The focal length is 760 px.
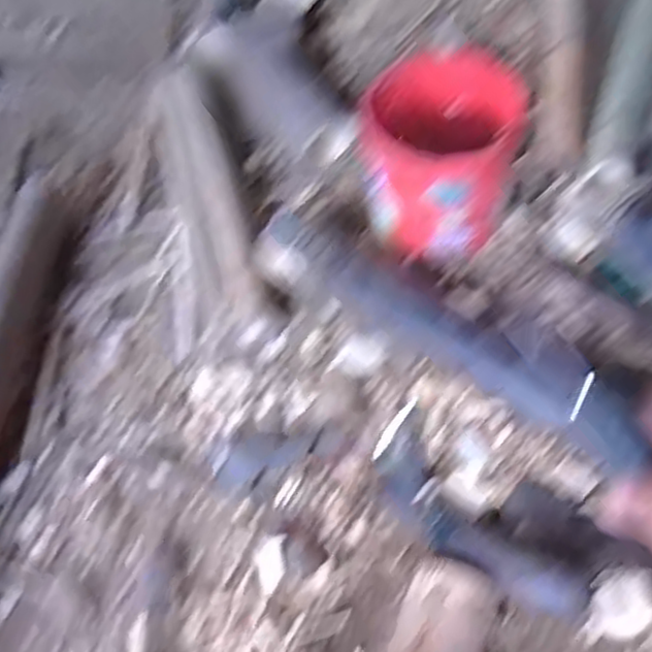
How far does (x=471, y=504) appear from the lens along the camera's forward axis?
614 mm

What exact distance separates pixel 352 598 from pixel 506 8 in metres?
0.744

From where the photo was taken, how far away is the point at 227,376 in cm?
72.5

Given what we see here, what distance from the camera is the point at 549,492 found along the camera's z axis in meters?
0.612

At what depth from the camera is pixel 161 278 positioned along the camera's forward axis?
0.804m

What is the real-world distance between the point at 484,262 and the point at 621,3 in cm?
46.8

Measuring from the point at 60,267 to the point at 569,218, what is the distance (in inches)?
20.81

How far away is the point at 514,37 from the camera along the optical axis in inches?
36.80

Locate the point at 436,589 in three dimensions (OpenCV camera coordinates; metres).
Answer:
(0.082, 0.196, 0.543)

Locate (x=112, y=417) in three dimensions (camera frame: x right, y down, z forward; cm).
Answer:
(-19.9, 8.7, 72.2)

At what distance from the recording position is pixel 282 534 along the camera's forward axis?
619 millimetres

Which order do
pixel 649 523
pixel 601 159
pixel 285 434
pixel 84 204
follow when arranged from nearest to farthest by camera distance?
pixel 649 523 → pixel 285 434 → pixel 601 159 → pixel 84 204

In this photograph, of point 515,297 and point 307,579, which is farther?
point 515,297

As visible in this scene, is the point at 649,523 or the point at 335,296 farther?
the point at 335,296

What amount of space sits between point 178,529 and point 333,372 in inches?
7.70

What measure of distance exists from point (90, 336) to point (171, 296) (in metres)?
0.090

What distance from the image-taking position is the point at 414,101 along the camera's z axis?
0.746 m

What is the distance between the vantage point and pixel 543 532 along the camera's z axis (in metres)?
0.573

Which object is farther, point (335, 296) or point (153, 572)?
point (335, 296)

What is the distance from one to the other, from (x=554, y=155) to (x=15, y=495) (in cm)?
61.1

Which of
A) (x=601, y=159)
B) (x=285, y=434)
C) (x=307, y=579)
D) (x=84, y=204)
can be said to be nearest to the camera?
(x=307, y=579)

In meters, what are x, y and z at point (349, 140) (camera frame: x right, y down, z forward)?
(0.026, -0.196, 0.829)

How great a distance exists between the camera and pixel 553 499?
1.999 ft
